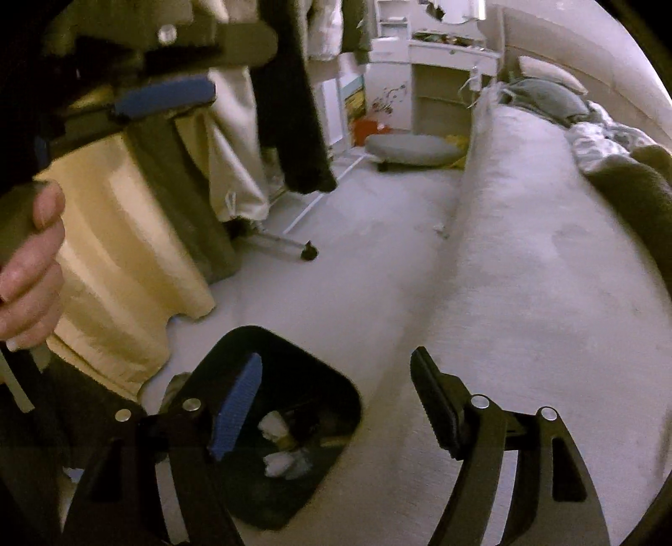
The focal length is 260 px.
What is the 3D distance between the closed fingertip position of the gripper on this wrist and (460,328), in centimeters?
8.5

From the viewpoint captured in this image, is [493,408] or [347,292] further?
[347,292]

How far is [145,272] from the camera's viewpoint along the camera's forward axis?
0.50 m

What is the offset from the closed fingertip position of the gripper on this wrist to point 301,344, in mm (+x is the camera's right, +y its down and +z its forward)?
(-85, 115, 489)

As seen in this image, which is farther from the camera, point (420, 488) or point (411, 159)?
point (411, 159)

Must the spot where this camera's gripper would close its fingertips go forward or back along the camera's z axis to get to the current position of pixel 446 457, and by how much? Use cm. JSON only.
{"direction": "back", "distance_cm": 3.1}

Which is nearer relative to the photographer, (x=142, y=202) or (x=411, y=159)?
(x=142, y=202)

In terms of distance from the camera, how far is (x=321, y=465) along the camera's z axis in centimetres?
40.6

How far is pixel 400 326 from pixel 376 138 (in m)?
0.95

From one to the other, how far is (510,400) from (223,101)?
510 millimetres

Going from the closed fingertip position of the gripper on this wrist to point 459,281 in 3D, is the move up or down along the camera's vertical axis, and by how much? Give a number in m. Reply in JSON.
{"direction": "up", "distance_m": 0.037}

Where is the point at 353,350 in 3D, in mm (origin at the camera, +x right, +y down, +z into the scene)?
(43, 161, 593)

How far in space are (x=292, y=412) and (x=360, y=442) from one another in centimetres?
38.0

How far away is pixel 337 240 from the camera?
84.3 cm

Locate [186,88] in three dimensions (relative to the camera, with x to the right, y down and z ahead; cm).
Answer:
(-8.7, -11.3, 9.9)

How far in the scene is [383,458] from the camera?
116mm

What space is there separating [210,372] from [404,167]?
3.910ft

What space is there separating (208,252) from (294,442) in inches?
21.62

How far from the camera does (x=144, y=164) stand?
1.352 feet

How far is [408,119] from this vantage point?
4.128 feet

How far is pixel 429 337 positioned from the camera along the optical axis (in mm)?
171

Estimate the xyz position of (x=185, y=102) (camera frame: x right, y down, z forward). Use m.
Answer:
(-0.088, -0.106, 0.104)

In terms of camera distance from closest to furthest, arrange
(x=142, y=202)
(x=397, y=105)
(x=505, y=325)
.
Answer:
(x=505, y=325), (x=142, y=202), (x=397, y=105)

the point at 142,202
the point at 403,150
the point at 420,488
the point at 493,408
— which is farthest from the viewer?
the point at 403,150

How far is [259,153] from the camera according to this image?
46.0cm

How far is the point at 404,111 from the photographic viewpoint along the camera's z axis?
4.022 ft

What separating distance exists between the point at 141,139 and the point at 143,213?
172 mm
